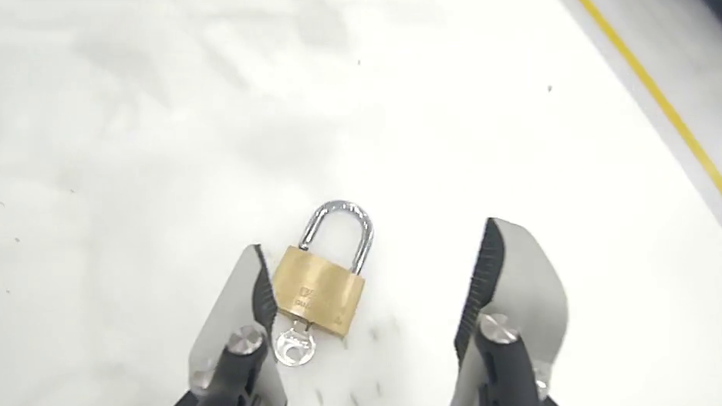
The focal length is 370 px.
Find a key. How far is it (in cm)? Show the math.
Location: (295, 345)
Edges: (286, 331), (303, 364)
Apparent size = sqrt((303 - 286)^2 + (364 - 331)^2) = 37 px
True size: about 1.9 cm
Depth = focal length * true size / apparent size = 370 * 1.9 / 37 = 19.0 cm
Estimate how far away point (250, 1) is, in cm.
27.3
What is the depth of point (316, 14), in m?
0.282
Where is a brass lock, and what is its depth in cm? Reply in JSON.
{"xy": [319, 289], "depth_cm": 19.1}
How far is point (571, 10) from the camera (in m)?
1.771
